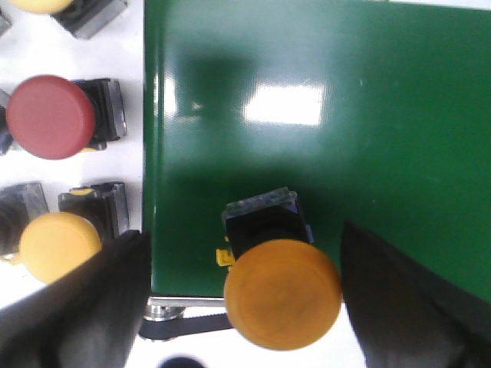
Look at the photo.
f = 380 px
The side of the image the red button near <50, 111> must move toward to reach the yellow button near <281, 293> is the right.
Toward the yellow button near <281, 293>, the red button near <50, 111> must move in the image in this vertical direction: down.
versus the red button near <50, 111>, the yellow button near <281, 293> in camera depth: closer
